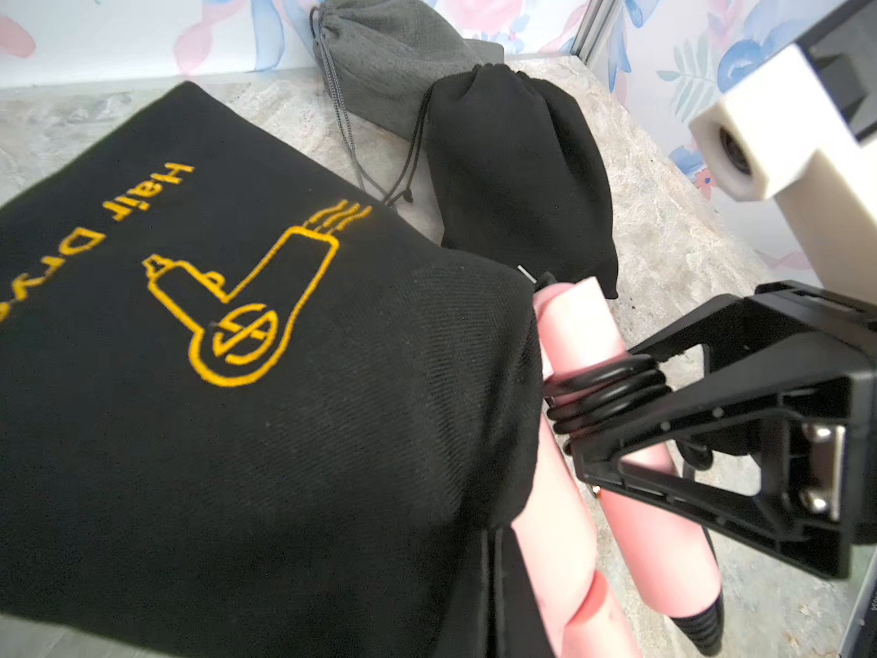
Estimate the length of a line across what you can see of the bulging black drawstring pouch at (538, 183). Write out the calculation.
Actual size: about 13.6 cm
Endpoints: (438, 201), (605, 171)
Size in pixels = sqrt((605 - 438)^2 + (201 - 171)^2) = 170 px
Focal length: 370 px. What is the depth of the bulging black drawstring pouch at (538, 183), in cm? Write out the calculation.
Depth = focal length * actual size / size in pixels = 370 * 13.6 / 170 = 29.6 cm
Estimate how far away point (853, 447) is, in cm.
8.6
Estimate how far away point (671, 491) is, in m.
0.113
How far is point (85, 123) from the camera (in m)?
0.302
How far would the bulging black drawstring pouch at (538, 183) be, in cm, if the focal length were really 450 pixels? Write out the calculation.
Depth = focal length * actual size / size in pixels = 450 * 13.6 / 170 = 36.0 cm
